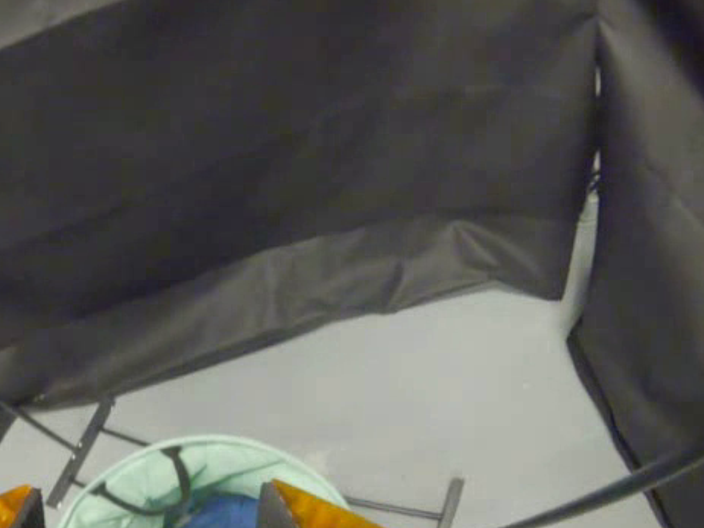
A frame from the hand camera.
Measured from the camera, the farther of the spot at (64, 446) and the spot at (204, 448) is the spot at (64, 446).
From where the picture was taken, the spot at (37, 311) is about 88.8 centimeters away.
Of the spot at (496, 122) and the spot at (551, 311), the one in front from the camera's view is the spot at (496, 122).
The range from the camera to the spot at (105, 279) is 92.8 centimeters.
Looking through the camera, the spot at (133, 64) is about 58.0 centimeters away.
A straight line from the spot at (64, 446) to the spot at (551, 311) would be 124.9 centimeters long.
